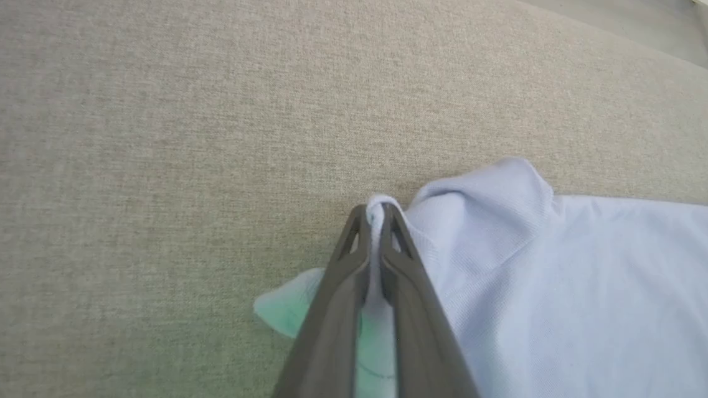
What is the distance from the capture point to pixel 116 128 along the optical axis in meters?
0.12

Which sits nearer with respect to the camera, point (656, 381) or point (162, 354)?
point (162, 354)

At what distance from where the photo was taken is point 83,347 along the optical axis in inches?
4.32

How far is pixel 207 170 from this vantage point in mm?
131

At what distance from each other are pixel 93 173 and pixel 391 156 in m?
0.13

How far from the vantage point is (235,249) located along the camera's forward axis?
0.13 m

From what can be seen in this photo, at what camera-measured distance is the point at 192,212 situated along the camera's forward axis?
12.6 cm

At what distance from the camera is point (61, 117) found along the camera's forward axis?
0.12m

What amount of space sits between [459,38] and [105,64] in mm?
189

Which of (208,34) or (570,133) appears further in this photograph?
(570,133)

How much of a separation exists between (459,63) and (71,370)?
0.23 m

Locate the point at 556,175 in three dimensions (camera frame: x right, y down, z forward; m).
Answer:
(0.124, -0.015, 0.180)

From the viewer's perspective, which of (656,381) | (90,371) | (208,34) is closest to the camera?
(90,371)

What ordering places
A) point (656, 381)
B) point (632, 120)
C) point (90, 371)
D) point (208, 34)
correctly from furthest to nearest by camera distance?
point (632, 120) → point (656, 381) → point (208, 34) → point (90, 371)

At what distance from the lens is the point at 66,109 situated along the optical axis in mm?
122

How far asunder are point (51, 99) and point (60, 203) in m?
0.04

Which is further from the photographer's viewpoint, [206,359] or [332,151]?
[332,151]

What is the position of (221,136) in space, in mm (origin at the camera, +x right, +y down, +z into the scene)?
(-58, -28, 135)

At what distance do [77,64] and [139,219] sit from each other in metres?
0.07

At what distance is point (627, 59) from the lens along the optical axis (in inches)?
9.47

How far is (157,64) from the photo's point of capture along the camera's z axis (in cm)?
13.5

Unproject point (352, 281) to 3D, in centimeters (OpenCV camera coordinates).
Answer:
(0.0, 2.1, 7.8)

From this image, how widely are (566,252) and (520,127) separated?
0.258 feet
